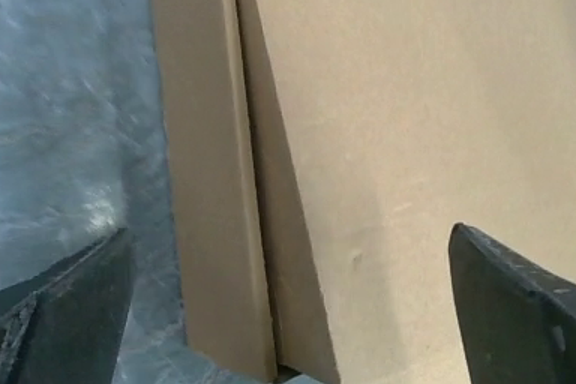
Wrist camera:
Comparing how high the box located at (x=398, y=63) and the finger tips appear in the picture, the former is higher.
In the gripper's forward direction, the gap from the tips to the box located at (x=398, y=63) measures 84 millimetres.
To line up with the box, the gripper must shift right.
